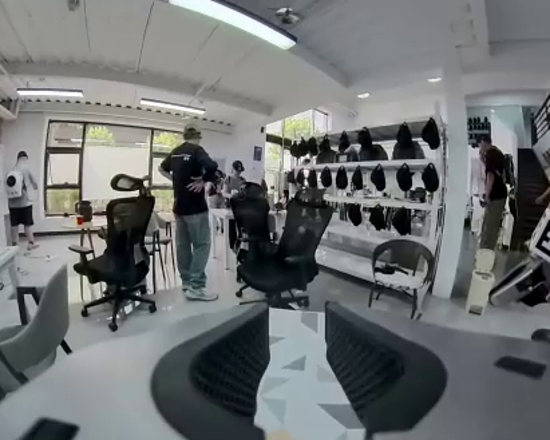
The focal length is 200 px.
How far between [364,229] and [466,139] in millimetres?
1513

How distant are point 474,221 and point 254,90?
645.3cm

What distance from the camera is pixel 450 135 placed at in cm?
159.2

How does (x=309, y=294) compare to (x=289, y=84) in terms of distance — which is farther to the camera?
(x=289, y=84)

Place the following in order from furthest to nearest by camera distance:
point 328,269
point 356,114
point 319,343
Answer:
point 356,114 > point 328,269 > point 319,343

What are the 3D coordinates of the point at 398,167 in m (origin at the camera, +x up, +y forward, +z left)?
(0.528, 1.801, -1.257)

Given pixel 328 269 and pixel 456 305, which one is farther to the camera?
pixel 328 269

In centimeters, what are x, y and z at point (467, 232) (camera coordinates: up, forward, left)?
(-43.5, 429.0, -542.4)

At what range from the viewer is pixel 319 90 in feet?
9.523

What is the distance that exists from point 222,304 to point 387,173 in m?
2.218

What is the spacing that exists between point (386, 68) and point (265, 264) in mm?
2841

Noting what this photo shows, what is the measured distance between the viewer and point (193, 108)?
3228mm

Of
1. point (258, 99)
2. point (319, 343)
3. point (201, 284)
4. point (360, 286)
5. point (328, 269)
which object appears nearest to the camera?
point (319, 343)

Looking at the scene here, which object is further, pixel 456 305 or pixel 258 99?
pixel 258 99

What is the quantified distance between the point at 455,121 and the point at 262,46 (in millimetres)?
2397

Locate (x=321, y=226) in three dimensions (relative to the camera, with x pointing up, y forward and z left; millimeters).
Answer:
(-56, 1582, -374)

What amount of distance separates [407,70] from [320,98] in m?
1.511

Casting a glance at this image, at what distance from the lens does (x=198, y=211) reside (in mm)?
1844

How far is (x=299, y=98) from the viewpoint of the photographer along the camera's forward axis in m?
3.326

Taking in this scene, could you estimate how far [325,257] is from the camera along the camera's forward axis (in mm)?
2682

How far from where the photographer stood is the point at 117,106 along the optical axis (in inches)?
131.87

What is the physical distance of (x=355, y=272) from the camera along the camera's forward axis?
85.75 inches

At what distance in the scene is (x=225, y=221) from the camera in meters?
2.584
